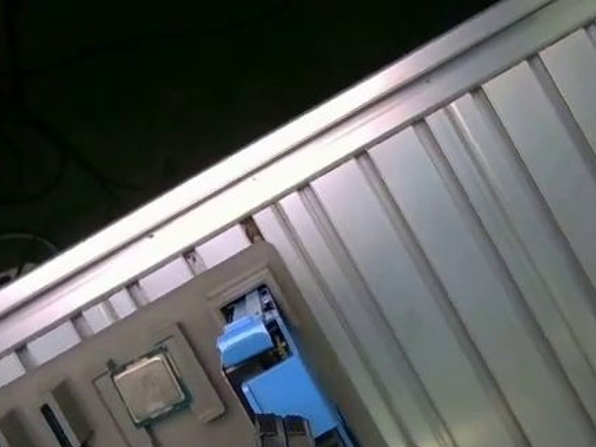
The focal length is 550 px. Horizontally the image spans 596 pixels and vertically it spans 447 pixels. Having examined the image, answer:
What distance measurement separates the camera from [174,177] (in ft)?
3.762

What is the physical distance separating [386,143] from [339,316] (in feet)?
0.355

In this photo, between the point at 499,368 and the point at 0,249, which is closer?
the point at 499,368

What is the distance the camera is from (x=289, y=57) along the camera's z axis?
116.5 cm

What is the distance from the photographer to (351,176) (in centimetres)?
33.5

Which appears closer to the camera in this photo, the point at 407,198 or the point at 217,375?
the point at 217,375

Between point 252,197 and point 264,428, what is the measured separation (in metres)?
0.198

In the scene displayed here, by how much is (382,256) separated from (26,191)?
39.84 inches

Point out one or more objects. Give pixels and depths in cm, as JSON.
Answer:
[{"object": "disk", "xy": [284, 390], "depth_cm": 17.5}]

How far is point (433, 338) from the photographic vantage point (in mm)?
339

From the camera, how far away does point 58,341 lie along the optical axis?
1.048ft

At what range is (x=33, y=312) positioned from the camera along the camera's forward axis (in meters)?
0.320

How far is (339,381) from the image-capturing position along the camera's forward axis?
0.331 meters

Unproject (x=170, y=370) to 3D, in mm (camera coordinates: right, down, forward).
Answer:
(-73, 84, 308)

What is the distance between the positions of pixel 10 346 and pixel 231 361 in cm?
21.7

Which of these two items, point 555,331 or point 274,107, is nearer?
point 555,331

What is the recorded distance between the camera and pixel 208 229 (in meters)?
0.328

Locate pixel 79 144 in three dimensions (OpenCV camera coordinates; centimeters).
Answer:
(-46.5, -16.8, 112.7)
